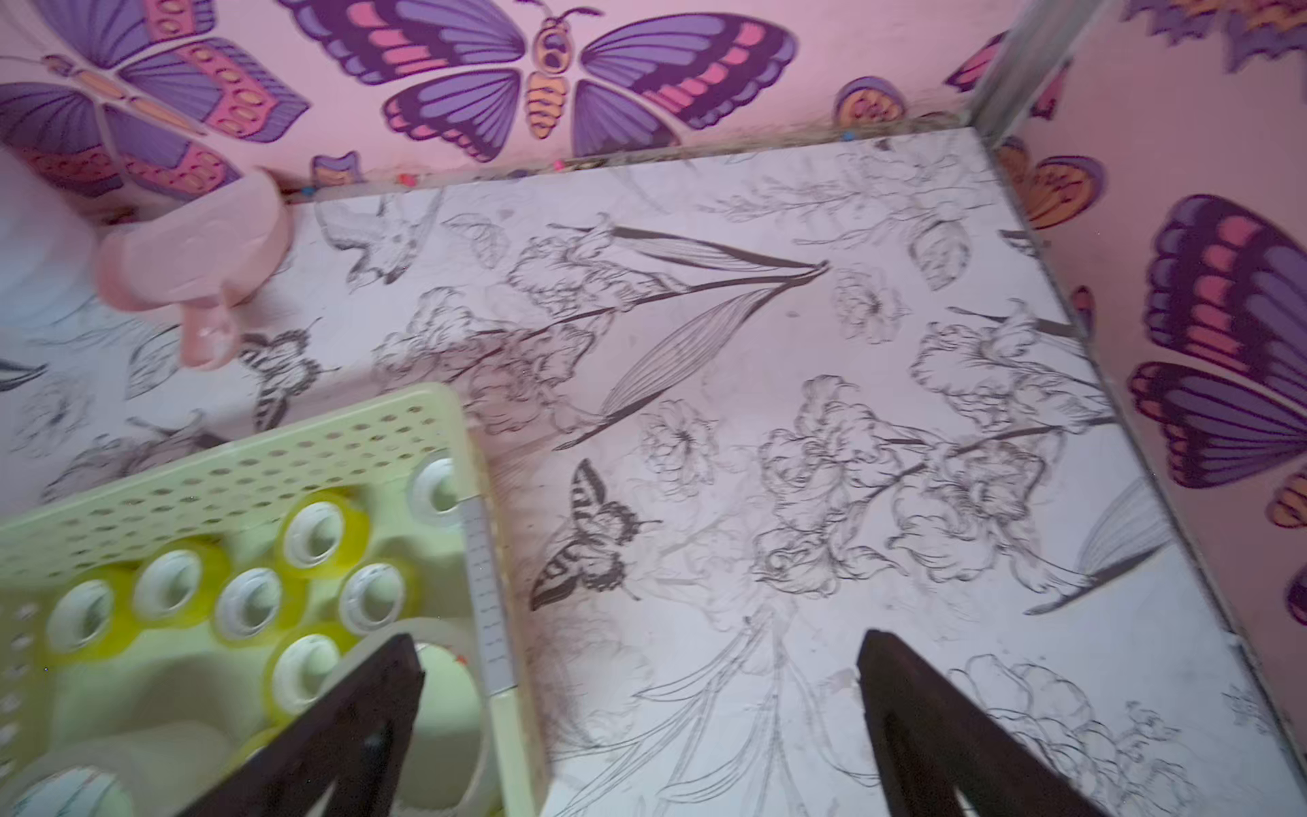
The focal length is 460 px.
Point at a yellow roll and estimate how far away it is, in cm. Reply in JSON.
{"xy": [324, 532], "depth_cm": 30.1}
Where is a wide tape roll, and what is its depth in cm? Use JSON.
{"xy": [438, 634], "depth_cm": 23.3}
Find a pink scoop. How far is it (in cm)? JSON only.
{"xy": [192, 262], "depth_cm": 38.3}
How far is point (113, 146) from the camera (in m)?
0.39
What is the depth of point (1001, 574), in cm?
27.8
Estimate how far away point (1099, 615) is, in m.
0.27
